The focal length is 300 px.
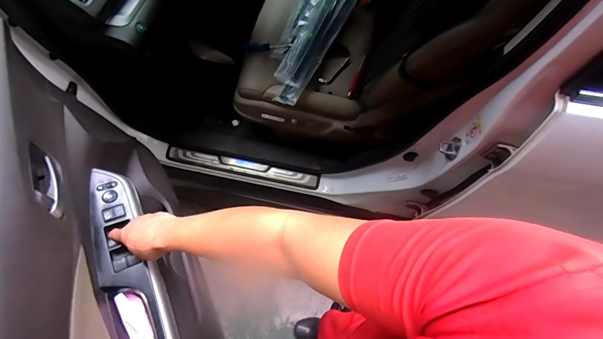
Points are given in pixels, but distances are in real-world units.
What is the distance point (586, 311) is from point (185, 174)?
121.4 centimetres

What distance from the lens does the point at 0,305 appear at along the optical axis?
1.097ft

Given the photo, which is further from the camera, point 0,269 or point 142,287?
point 142,287

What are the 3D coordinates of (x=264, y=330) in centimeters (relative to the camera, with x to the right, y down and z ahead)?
(-15.8, 68.5, 128.0)

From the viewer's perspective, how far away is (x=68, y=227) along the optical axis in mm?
487

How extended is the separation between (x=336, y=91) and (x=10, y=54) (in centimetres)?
79.1

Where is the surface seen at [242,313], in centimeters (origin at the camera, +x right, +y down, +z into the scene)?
(-25.4, 62.7, 130.4)

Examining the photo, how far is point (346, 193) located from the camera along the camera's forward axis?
1.085m

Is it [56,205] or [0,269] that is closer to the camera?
[0,269]

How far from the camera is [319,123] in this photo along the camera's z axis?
1.003 metres

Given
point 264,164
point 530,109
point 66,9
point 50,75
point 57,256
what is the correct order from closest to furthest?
point 57,256
point 530,109
point 66,9
point 50,75
point 264,164

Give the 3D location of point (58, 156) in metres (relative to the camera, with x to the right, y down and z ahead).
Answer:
(-0.430, -0.024, 0.532)

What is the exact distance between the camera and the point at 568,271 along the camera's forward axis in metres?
0.162

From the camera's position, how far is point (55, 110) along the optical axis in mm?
577

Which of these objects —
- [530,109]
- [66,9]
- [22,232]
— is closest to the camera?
[22,232]

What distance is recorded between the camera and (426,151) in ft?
2.604

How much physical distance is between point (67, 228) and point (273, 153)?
73.5 centimetres

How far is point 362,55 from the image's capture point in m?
1.055

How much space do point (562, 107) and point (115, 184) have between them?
0.812 meters

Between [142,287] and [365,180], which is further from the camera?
[365,180]

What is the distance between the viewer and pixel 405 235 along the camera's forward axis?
0.842ft

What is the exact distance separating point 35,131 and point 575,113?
862 mm

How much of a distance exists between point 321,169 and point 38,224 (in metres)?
0.826
